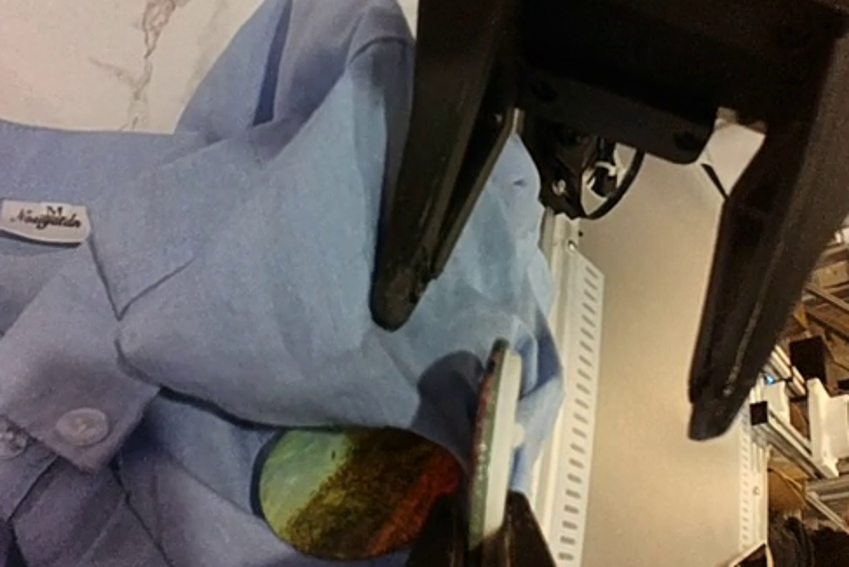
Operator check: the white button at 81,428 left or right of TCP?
left

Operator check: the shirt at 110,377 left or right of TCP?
left

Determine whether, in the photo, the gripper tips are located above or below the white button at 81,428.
below

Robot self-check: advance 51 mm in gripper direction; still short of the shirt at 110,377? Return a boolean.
false

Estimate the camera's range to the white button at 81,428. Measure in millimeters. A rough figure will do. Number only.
108

